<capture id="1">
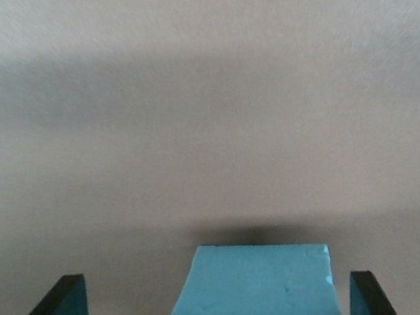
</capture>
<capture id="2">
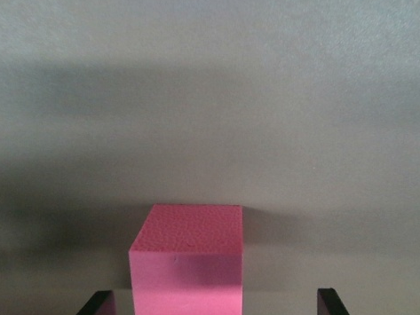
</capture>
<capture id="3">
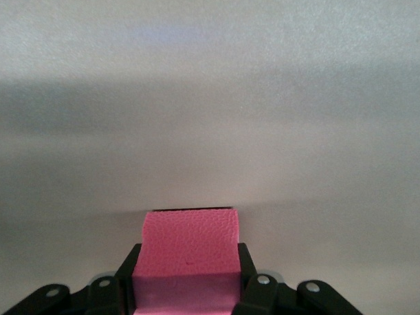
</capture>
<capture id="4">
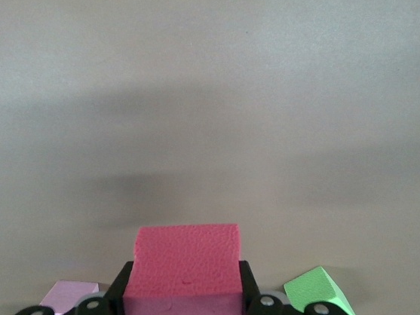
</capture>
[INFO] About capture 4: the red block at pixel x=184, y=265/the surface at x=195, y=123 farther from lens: surface at x=195, y=123
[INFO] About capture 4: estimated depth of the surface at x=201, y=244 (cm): 16
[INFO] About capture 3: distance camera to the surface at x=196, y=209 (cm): 18
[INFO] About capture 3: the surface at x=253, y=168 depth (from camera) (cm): 17
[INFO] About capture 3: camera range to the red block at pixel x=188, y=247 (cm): 14
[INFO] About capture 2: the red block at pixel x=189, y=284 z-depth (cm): 18
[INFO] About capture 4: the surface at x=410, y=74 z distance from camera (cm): 32
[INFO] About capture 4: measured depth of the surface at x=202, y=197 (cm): 37
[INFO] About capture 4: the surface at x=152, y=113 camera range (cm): 34
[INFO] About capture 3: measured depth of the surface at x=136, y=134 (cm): 16
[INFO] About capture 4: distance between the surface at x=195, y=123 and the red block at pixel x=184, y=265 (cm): 22
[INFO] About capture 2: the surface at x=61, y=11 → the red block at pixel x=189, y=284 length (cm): 17
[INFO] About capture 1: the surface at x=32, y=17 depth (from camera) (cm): 19
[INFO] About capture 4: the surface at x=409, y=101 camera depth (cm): 33
